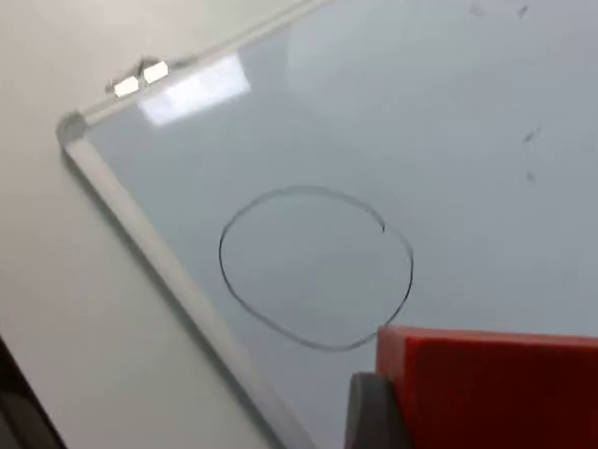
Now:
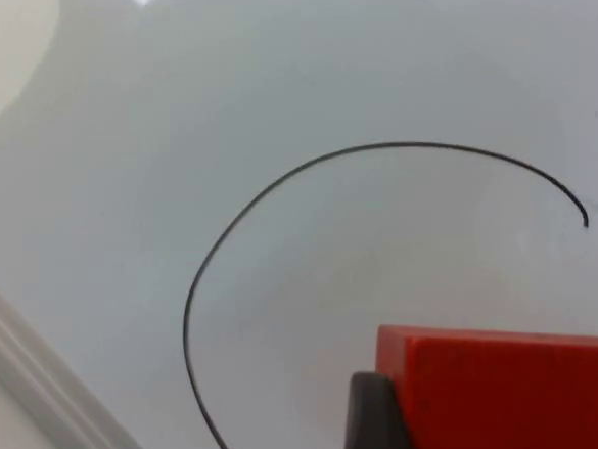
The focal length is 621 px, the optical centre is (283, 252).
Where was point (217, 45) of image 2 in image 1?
[250, 132]
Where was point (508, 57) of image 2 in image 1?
[367, 161]
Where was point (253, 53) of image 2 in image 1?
[264, 138]
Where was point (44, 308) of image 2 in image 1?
[157, 220]
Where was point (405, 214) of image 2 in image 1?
[316, 211]
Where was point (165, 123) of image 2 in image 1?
[222, 158]
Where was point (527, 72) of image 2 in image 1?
[373, 168]
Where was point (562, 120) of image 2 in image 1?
[383, 188]
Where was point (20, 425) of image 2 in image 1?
[136, 267]
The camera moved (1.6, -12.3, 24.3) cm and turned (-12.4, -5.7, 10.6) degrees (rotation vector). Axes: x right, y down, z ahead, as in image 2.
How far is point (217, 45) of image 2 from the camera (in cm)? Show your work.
In image 1: (250, 132)
Lens distortion: small
Without the rotation = (250, 132) rotated by (12.4, 5.7, -10.6) degrees = (276, -12)
Disparity in x = 276 − 217 = 59 px
Pixels from centre = 276 − 283 = -7 px
Depth = (focal length × move right − pixels from centre × move ahead) ÷ disparity = (621 × 1.6 − (-7) × 24.3) ÷ 59 = (993.6 − (-170.1)) ÷ 59 = 1163.7 ÷ 59 = 19.7 cm
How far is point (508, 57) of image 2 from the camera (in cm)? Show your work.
In image 1: (367, 161)
Lens distortion: small
Without the rotation = (367, 161) rotated by (12.4, 5.7, -10.6) degrees = (405, -7)
Disparity in x = 405 − 508 = -103 px
Pixels from centre = 405 − 283 = 122 px
Depth = (focal length × move right − pixels from centre × move ahead) ÷ disparity = (621 × 1.6 − 122 × 24.3) ÷ (-103) = (993.6 − 2964.6) ÷ (-103) = -1971 ÷ (-103) = 19.1 cm
